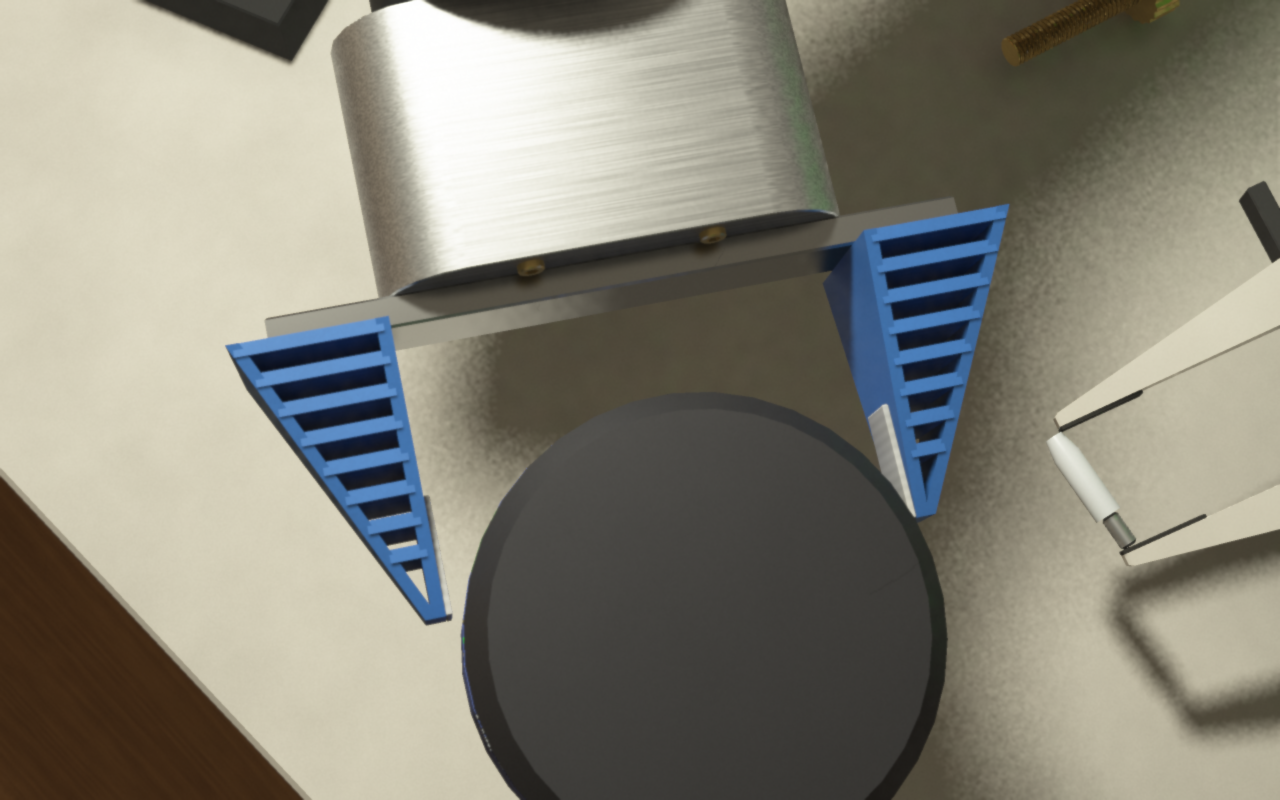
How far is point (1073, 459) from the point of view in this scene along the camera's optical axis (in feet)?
1.678

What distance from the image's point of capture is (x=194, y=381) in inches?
24.43

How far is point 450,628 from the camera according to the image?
590 millimetres

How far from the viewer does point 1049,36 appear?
64.6 cm

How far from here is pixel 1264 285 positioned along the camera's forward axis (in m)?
0.506

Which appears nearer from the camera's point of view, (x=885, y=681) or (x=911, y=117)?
(x=885, y=681)

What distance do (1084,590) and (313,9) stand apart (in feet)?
1.192

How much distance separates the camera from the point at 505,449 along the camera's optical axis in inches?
24.06

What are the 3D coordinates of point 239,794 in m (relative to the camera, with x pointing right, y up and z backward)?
(-0.305, -0.300, -1.296)

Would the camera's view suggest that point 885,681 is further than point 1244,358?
No

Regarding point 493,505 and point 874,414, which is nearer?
point 874,414

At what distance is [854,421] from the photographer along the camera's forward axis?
0.614 m

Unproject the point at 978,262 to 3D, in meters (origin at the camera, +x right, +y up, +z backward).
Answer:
(0.063, 0.026, -0.319)

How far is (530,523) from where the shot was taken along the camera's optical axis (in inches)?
11.49

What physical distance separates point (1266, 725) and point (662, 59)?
14.86 inches

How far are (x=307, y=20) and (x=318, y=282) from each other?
0.108 m

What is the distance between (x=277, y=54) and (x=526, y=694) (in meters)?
0.439
